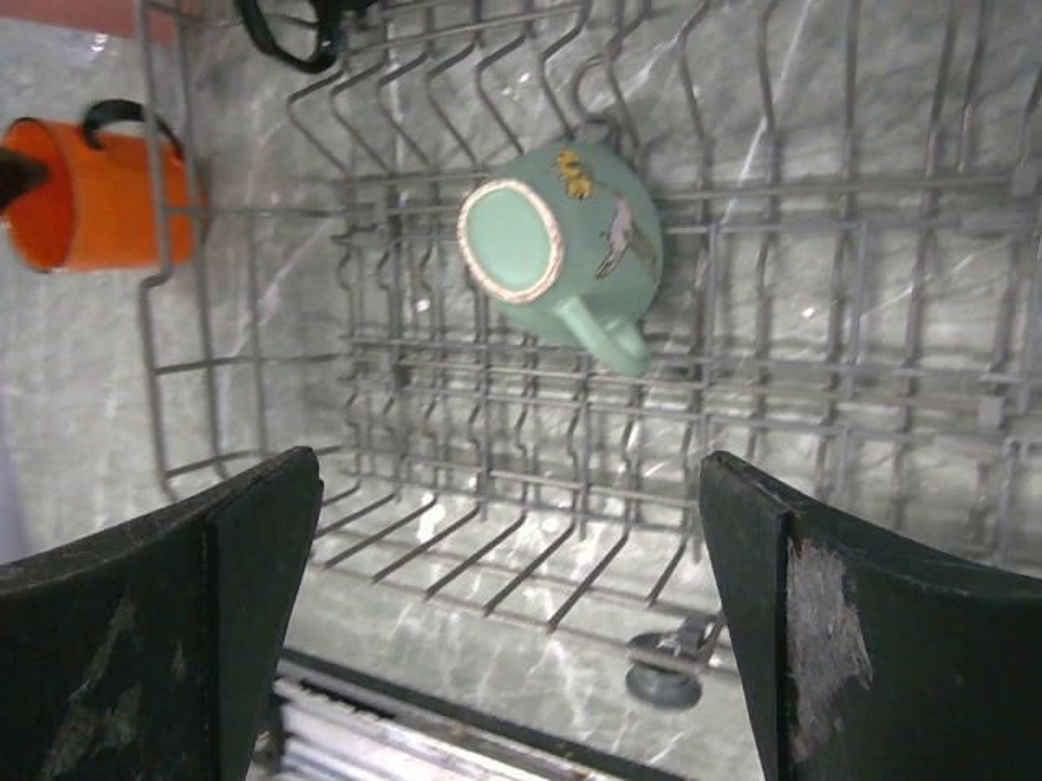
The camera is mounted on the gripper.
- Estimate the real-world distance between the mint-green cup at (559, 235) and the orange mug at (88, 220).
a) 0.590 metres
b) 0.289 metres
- b
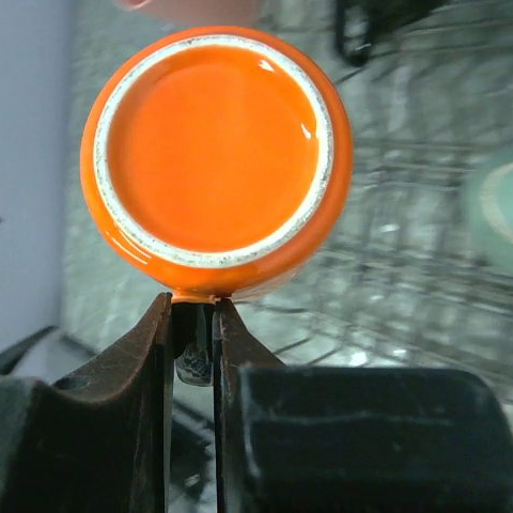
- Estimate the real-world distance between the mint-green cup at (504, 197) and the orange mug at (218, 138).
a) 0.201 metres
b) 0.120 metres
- a
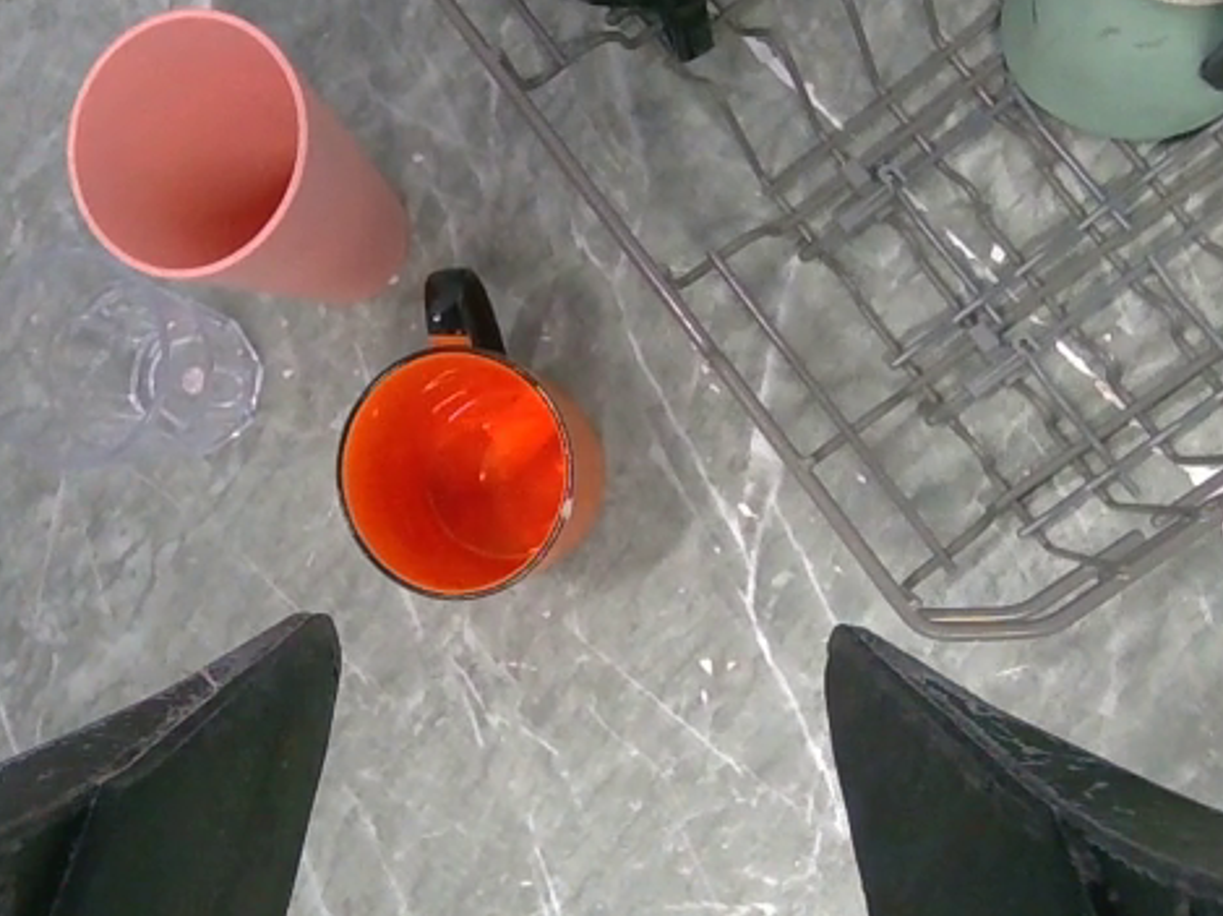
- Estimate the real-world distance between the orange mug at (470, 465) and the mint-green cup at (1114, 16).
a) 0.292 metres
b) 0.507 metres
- a
